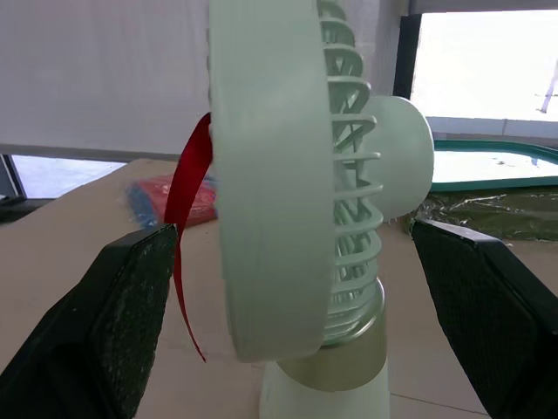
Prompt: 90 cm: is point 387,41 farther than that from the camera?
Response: Nope

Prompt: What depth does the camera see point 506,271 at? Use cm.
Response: 6.6

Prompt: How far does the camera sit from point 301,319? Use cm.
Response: 8.2

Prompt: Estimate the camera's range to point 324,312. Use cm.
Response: 8.2

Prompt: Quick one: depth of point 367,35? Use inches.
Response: 23.0

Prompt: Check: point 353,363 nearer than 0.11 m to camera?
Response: Nope

